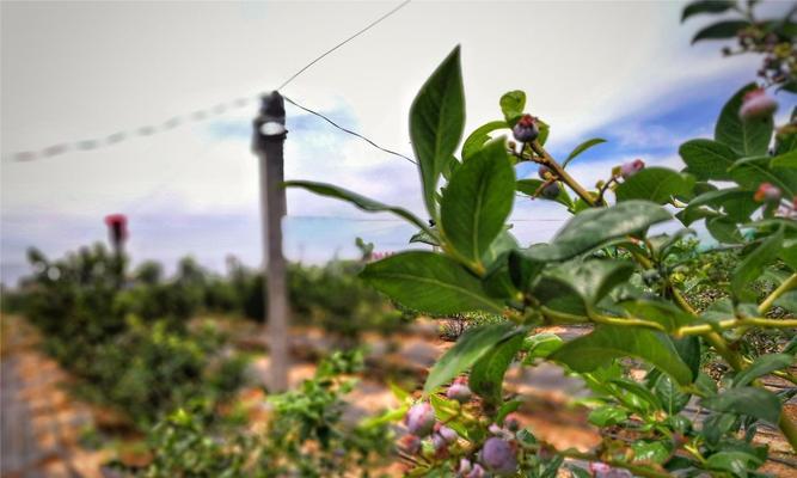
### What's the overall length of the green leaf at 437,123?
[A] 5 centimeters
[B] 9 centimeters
A

